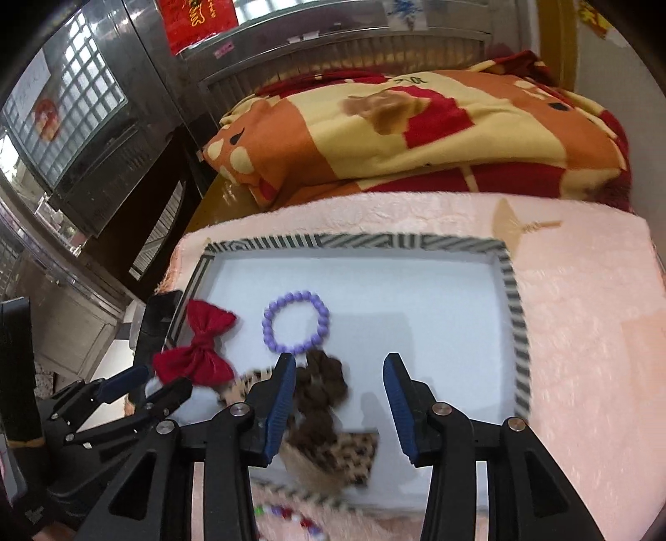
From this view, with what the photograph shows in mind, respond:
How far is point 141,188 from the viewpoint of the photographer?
338 mm

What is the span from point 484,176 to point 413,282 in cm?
16.6

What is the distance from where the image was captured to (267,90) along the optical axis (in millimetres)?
383

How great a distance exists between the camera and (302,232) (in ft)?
0.93

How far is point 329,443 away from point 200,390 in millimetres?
124

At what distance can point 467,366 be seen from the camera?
185 millimetres

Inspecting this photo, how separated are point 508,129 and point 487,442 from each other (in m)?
0.29

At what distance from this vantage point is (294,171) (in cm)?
26.3

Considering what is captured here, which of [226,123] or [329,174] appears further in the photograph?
[226,123]

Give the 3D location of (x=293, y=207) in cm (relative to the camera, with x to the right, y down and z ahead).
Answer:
(-5.0, -10.4, 28.8)

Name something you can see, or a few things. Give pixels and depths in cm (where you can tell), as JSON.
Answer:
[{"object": "scrunchie", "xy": [321, 383], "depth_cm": 18.9}, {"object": "tray", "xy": [516, 316], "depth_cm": 16.7}, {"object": "bracelet", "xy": [296, 325]}]

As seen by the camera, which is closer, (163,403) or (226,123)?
(163,403)

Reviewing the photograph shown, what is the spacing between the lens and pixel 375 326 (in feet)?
0.73

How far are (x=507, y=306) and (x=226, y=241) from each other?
0.976 ft

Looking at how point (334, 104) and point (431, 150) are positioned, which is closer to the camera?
point (431, 150)

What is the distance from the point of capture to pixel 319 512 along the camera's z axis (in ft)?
0.50

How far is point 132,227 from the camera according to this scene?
0.33 meters

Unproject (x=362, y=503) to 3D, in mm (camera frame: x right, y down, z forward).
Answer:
(20, 152, 141)
